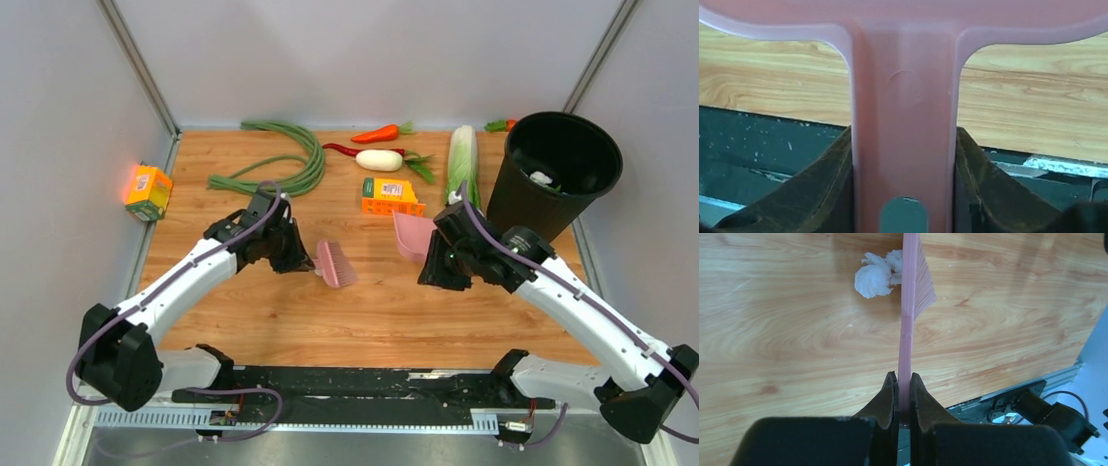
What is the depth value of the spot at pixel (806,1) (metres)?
0.115 m.
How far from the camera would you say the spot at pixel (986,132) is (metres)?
0.350 m.
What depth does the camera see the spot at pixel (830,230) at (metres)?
0.089 m.
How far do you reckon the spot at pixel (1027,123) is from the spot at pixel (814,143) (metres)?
0.198 m.
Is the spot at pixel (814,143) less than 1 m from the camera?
Yes.
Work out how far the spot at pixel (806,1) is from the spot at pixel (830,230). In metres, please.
0.060 m.
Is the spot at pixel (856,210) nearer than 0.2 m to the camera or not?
Yes.
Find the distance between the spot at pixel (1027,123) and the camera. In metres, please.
0.335 m.
